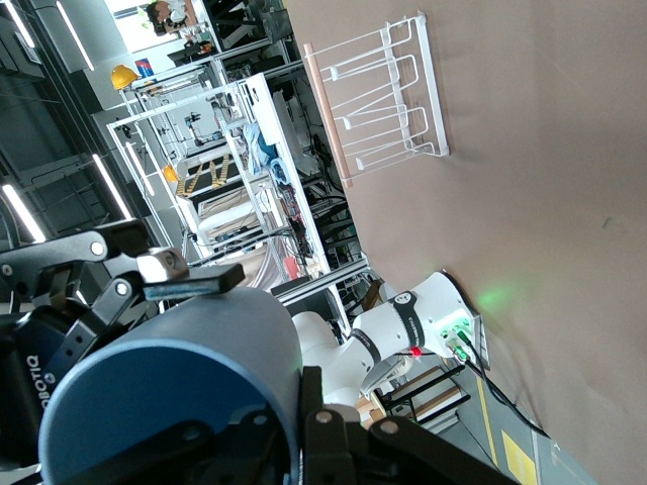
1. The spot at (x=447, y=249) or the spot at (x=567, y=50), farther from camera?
The spot at (x=447, y=249)
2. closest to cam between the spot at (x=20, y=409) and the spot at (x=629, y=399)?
The spot at (x=20, y=409)
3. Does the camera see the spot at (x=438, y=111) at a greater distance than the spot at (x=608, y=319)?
Yes
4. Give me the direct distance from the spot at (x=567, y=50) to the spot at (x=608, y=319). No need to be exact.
Around 34 centimetres
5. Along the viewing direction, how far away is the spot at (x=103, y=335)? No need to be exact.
Around 20 centimetres
